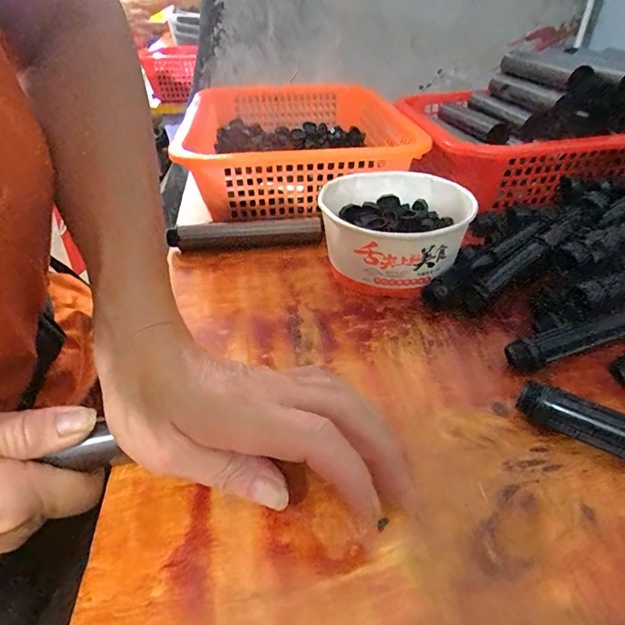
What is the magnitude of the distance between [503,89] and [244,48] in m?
0.36

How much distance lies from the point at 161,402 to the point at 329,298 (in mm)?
193

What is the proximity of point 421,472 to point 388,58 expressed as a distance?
742mm

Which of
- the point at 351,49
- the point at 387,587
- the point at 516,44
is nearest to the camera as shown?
the point at 387,587

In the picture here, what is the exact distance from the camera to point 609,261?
0.30 metres

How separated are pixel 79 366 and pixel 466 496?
303 millimetres

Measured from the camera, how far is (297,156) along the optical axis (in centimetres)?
39.1

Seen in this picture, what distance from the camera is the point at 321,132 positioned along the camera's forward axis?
65.6 cm

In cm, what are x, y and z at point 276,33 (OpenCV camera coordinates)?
(-5.1, -39.7, 61.2)

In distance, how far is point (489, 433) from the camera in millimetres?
248

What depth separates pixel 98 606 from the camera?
0.18 metres

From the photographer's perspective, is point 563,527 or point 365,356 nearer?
point 563,527

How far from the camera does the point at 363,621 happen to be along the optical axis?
177 mm

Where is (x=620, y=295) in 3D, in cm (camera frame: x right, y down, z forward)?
(20.1, -1.1, 28.1)

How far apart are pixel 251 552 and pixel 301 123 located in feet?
2.02

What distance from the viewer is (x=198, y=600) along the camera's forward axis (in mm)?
184

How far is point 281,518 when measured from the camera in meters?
0.21

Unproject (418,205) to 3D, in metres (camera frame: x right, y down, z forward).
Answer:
(0.101, -0.102, 0.409)

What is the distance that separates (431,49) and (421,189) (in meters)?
0.41

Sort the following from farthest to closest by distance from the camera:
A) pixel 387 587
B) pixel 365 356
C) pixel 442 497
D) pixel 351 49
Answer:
pixel 351 49 > pixel 365 356 > pixel 442 497 > pixel 387 587

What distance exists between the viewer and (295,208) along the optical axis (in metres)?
0.44

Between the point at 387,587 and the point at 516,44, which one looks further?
the point at 516,44

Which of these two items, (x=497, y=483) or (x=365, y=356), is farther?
(x=365, y=356)
